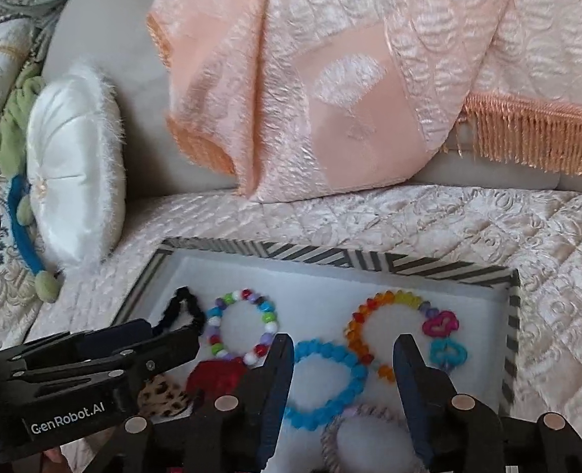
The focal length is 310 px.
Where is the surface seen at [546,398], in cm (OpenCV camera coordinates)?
(13.8, 8.8, 11.1)

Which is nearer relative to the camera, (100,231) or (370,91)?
(370,91)

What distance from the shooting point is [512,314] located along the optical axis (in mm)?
130

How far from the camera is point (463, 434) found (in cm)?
5.7

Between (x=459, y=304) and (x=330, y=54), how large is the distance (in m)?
0.207

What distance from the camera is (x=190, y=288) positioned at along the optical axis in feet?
0.993

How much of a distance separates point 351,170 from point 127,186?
504 mm

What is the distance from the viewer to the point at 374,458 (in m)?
0.134

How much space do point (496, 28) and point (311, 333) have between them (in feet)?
0.797

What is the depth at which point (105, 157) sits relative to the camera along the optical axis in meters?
0.395

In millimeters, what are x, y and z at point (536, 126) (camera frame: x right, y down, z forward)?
(164, -82, 155)

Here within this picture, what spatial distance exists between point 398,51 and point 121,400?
0.246 meters

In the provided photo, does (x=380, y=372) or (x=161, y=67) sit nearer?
(x=380, y=372)

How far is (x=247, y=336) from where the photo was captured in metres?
0.231

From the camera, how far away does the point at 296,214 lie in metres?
0.322

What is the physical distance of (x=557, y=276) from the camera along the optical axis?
15.2 centimetres
